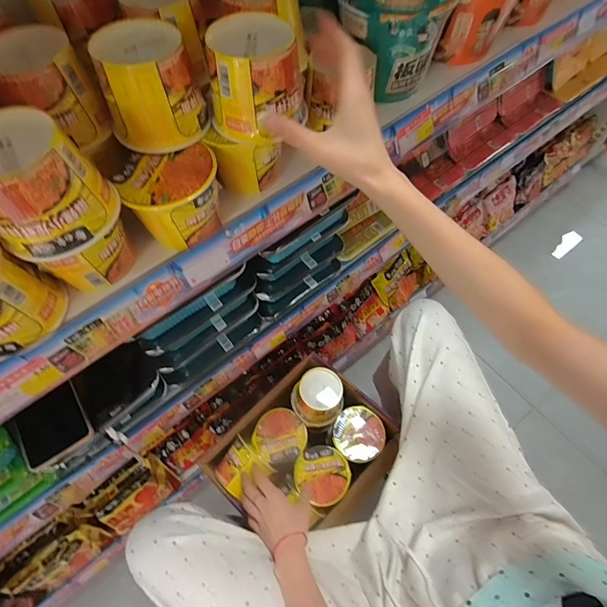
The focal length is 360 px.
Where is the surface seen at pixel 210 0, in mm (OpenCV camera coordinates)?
(-104, -340, 408)

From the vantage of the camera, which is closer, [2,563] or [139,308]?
[139,308]

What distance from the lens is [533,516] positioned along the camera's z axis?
461 millimetres

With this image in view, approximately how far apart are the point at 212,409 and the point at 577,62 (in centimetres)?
126.8

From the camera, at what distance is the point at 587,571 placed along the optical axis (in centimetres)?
38.6

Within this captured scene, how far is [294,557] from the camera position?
0.465 metres

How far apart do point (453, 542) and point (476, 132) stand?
82.6cm

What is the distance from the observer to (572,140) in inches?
53.56

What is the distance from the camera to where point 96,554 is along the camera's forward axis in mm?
811

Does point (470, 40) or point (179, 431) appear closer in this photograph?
point (470, 40)

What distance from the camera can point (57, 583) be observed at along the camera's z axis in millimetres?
766

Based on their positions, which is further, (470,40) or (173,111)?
(470,40)

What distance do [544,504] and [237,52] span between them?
2.079 ft

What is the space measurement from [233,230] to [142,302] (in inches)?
4.91

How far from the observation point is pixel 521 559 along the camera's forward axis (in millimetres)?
410

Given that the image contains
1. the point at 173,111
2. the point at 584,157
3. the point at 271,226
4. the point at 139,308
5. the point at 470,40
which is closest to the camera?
the point at 173,111

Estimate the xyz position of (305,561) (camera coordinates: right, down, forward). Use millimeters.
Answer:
(2, 329, 463)

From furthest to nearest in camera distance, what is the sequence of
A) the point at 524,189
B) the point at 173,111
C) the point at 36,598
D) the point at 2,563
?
1. the point at 524,189
2. the point at 36,598
3. the point at 2,563
4. the point at 173,111

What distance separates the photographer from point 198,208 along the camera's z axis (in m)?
0.350

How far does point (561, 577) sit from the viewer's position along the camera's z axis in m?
0.377

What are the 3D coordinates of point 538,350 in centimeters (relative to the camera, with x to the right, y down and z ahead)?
(21.2, 4.2, 32.8)

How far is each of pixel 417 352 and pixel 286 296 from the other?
0.820ft

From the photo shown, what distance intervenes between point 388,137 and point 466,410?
0.410m
